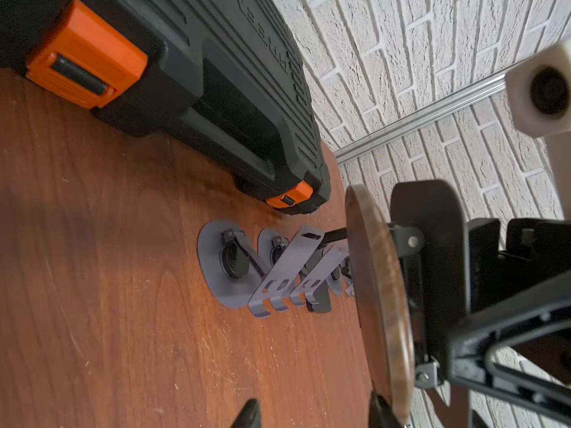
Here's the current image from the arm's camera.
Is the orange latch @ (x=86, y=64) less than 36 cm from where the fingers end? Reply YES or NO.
YES.
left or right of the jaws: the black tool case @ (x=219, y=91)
left
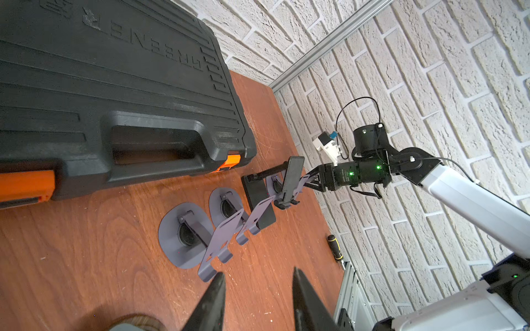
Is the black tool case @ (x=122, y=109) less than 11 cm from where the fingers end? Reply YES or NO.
NO.
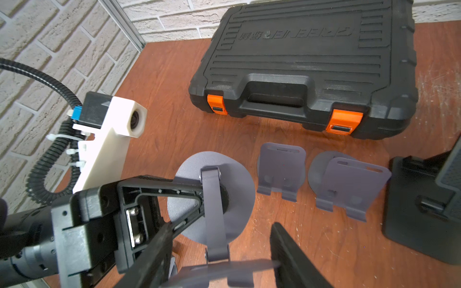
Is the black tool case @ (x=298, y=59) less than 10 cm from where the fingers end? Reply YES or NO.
NO.
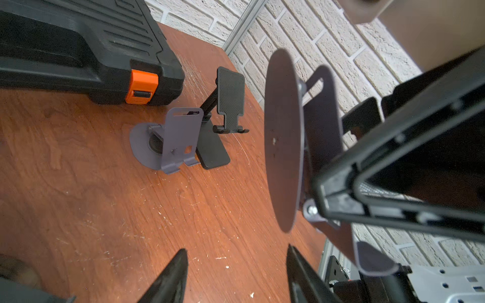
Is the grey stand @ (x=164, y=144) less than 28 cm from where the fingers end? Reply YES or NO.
YES.
